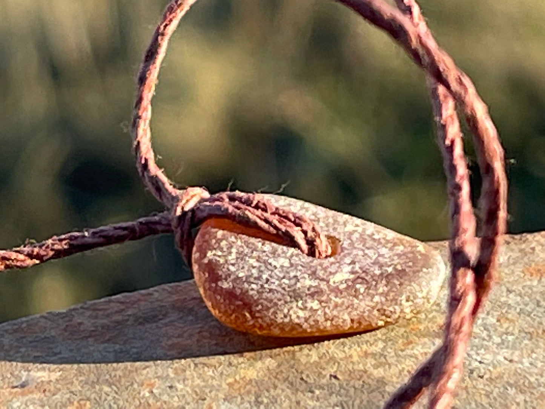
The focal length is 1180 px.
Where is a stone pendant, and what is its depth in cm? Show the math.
Location: (316, 284)
Edges: (196, 277), (442, 277)
Apparent size = 442 - 196 = 246 px
Actual size ~ 2.2 cm
Depth = focal length * actual size / apparent size = 1180 * 2.2 / 246 = 10.6 cm
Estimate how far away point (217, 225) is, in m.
0.111
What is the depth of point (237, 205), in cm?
10.9
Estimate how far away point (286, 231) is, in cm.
10.7
